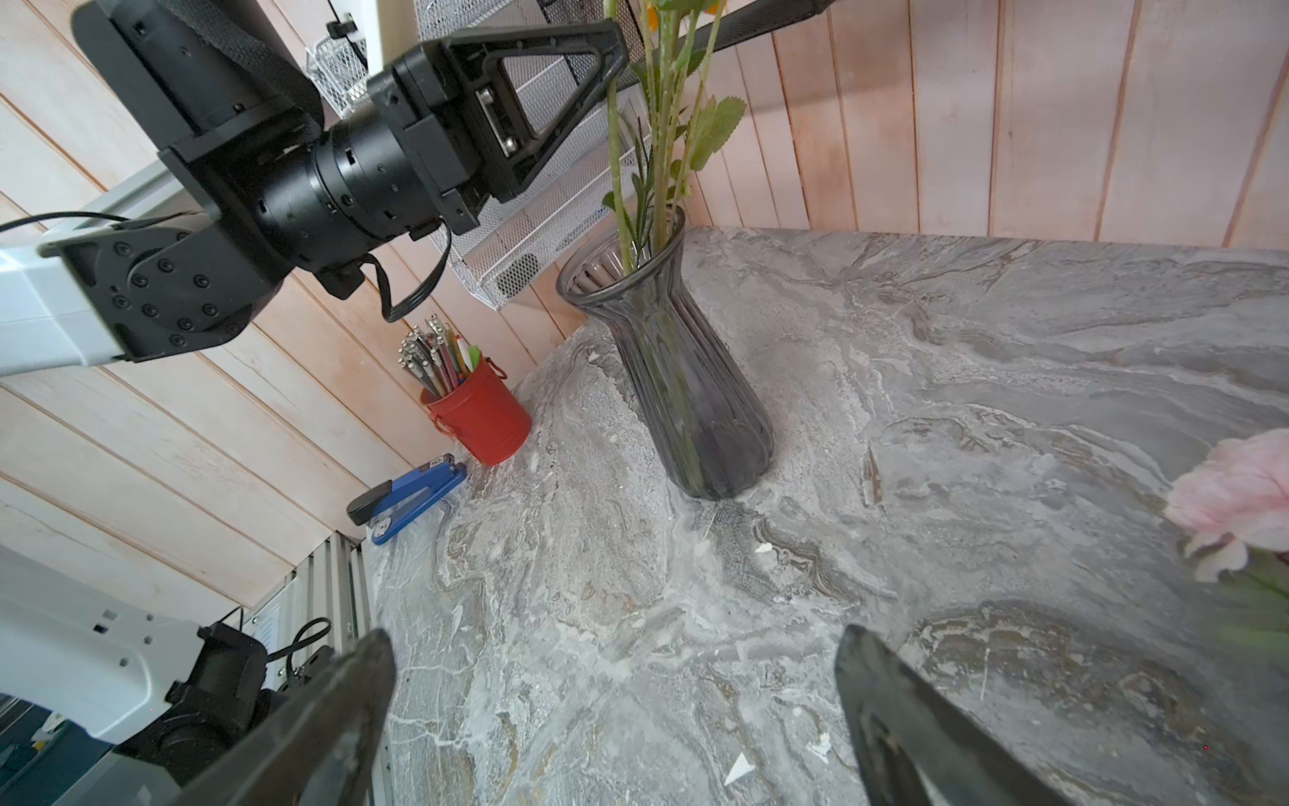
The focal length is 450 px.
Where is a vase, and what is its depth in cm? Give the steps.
Location: (700, 404)
Opposite edges: (612, 231), (722, 497)
Size in pixels = √((722 - 612)² + (497 - 231)²) = 288 px
True size ≈ 22.6 cm
Distance from the camera = focal length · true size / size in pixels = 450 · 22.6 / 288 = 35.3 cm
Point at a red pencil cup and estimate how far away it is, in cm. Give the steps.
Location: (481, 415)
Opposite edges: (461, 385), (505, 459)
Size in pixels = √((505 - 461)² + (459 - 385)²) = 86 px
True size ≈ 11.2 cm
Distance from the camera = focal length · true size / size in pixels = 450 · 11.2 / 86 = 58.6 cm
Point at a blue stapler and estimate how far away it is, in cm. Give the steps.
Location: (387, 508)
Opposite edges: (363, 525), (453, 457)
Size in pixels = √((453 - 363)² + (525 - 457)²) = 113 px
True size ≈ 15.0 cm
Distance from the camera = focal length · true size / size in pixels = 450 · 15.0 / 113 = 59.7 cm
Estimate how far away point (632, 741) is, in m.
0.302
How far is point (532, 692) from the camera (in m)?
0.361
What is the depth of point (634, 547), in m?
0.407
